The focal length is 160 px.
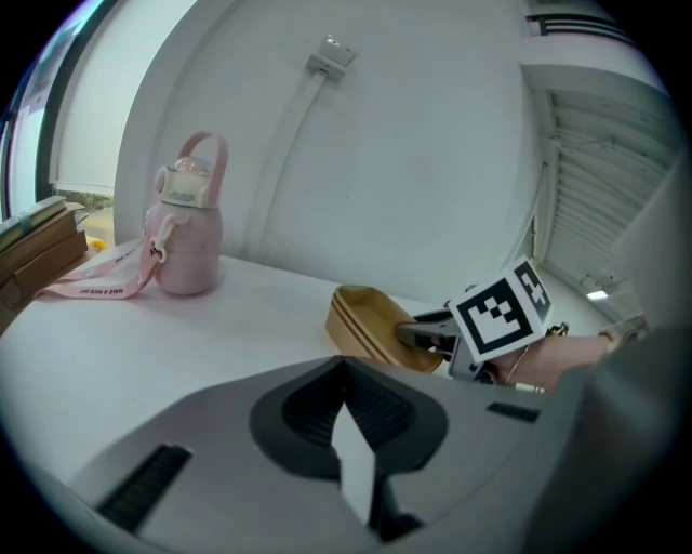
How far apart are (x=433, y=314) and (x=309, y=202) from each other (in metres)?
0.347

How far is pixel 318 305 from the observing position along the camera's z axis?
0.295 meters

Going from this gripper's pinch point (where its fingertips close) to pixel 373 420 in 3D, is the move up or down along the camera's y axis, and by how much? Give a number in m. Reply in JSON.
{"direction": "down", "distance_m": 0.029}

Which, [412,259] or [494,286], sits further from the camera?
[412,259]

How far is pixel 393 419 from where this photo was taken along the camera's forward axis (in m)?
0.062

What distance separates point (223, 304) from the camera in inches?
7.76

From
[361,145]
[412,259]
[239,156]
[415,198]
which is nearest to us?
[239,156]

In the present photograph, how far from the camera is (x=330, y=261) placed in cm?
45.3

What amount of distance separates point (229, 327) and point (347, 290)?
0.579 ft

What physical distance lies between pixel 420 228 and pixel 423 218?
3.8 cm

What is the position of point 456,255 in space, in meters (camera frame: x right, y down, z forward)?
(0.535, -0.098, 0.682)

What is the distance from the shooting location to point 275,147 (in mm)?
270

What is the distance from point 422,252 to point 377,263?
199 millimetres

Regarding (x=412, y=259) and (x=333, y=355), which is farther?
(x=412, y=259)

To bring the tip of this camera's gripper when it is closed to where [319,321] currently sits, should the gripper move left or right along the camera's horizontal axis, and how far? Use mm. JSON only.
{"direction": "left", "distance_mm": 48}

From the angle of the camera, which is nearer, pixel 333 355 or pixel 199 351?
pixel 199 351

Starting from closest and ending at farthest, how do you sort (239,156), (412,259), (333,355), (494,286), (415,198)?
(494,286) < (333,355) < (239,156) < (415,198) < (412,259)

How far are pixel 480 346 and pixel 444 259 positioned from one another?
0.647 meters

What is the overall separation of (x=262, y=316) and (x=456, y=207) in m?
0.732

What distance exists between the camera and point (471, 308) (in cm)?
12.4

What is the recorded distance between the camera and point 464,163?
45.7cm

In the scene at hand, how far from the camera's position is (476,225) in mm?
645

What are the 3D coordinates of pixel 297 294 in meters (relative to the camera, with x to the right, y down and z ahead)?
(-0.088, 0.035, 0.300)

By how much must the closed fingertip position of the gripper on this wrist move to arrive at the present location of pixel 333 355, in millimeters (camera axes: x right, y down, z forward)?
(-22, 53, 95)

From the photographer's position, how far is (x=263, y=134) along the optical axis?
9.73 inches

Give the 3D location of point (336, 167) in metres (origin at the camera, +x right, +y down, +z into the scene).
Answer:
(-0.018, -0.257, 0.340)

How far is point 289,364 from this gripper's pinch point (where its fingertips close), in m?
0.105
